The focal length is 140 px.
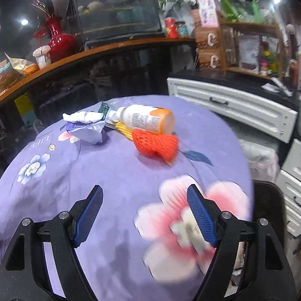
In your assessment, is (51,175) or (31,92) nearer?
(51,175)

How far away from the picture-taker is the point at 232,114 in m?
0.592

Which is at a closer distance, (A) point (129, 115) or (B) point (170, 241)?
(B) point (170, 241)

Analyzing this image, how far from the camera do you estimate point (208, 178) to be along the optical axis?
206 mm

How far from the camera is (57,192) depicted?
22.8 cm

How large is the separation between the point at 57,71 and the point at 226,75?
0.900m

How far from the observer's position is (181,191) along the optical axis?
198 millimetres

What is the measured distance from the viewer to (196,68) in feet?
2.886

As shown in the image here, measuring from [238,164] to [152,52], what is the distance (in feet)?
4.630

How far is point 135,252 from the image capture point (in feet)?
0.449

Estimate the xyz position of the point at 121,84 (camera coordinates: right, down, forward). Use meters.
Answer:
(-0.303, -0.707, 1.399)

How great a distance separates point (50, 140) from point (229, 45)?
1.096 meters

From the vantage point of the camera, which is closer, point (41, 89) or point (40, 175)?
point (40, 175)

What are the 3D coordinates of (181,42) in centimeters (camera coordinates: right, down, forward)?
(23.9, -80.1, 81.9)

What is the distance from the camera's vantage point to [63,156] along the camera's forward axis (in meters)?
0.324

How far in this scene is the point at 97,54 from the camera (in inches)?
22.75

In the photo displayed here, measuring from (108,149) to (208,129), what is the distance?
0.232 metres
